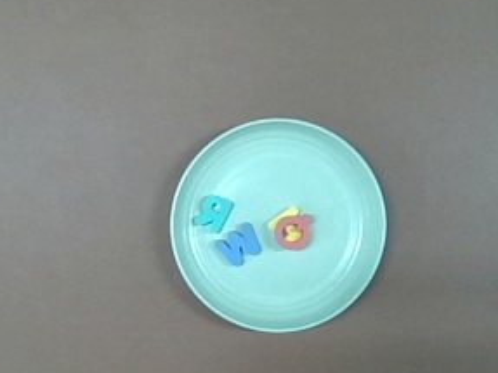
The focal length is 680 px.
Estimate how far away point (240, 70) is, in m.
0.653
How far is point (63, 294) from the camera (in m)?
0.668
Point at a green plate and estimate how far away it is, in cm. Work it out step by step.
Pixel: (268, 167)
Endpoints: (203, 301), (355, 149)
Size in the image = √((355 − 203)² + (301 − 149)²) = 215 px
Real size ≈ 20.1 cm
Distance = focal length × real size ÷ size in the image = 680 × 20.1 ÷ 215 = 63.6 cm
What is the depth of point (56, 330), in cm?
67.0
